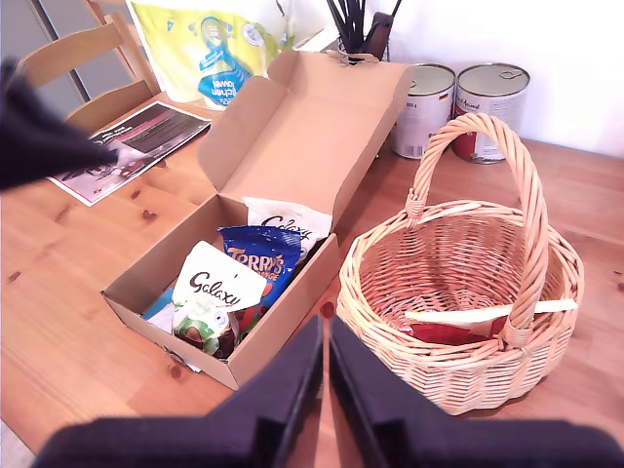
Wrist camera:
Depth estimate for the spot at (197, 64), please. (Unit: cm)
85.5 cm

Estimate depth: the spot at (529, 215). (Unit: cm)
28.1 cm

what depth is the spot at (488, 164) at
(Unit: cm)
69.3 cm

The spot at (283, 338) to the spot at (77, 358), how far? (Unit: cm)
25.3 cm

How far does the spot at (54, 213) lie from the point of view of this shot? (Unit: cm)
75.1 cm

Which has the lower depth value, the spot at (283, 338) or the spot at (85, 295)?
The spot at (283, 338)

